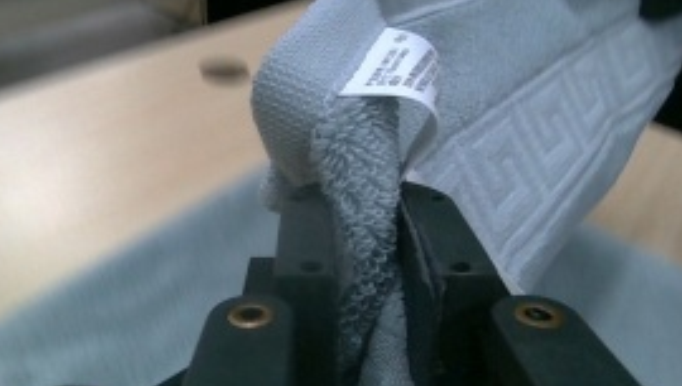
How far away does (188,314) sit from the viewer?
294mm

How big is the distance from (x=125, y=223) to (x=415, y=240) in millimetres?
291

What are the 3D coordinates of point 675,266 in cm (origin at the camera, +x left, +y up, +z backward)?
(-22.7, -5.0, -38.3)

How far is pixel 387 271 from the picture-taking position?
98mm

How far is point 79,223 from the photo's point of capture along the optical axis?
13.14 inches

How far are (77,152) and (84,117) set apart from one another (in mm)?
47

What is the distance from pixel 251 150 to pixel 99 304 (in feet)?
0.561

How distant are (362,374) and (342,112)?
0.050m

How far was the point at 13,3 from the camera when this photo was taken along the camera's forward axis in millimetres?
1536

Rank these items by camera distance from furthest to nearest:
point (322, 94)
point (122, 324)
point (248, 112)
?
point (248, 112)
point (122, 324)
point (322, 94)

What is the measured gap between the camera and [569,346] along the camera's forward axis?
70 millimetres

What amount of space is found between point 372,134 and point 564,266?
29.9 cm

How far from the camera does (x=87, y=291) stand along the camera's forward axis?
294 mm

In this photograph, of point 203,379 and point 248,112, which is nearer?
point 203,379

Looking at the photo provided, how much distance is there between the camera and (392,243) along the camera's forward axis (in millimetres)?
101

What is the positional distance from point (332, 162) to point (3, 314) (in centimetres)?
24.9

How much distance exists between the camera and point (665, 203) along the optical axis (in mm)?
442

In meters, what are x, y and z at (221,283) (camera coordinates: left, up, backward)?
(0.070, -0.053, -0.314)

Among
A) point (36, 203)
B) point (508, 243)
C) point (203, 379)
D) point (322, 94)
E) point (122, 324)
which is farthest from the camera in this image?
point (36, 203)

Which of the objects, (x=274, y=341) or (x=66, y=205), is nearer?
(x=274, y=341)

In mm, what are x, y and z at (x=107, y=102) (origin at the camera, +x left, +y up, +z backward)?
(193, 75, -443)

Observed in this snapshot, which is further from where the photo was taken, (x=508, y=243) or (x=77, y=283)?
(x=77, y=283)

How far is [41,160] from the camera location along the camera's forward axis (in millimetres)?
375
